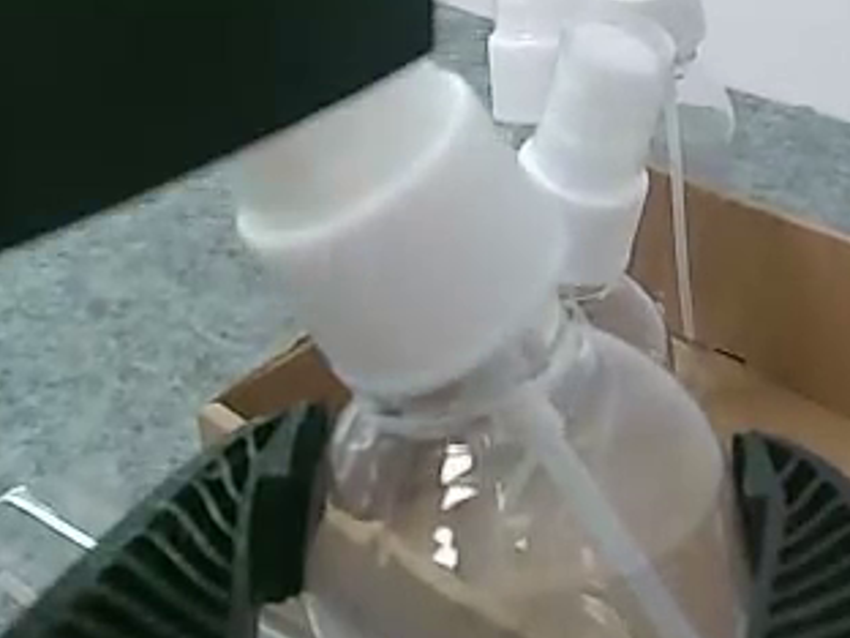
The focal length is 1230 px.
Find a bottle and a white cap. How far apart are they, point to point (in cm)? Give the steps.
Bottle: at (527, 568), depth ≈ 10.5 cm
White cap: at (412, 246), depth ≈ 9.3 cm
Gap across the image ≈ 2.9 cm
Depth gap = 10.5 - 9.3 = 1.2 cm
Distance = sqrt(gap across the image^2 + depth gap^2) = sqrt(2.9^2 + 1.2^2) = 3.1 cm
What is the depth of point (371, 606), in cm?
10.8
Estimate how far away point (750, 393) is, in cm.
33.8
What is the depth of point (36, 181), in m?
0.069
